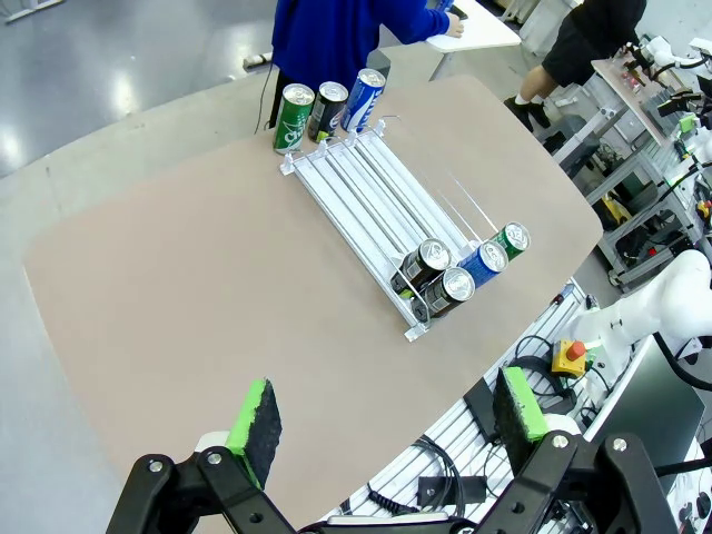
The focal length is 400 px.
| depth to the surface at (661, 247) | 2.07 meters |
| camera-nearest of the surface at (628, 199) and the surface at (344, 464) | the surface at (344, 464) |
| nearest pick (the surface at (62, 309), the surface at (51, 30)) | the surface at (62, 309) |
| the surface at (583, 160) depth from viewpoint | 2.13 meters |
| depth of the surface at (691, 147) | 1.79 meters |
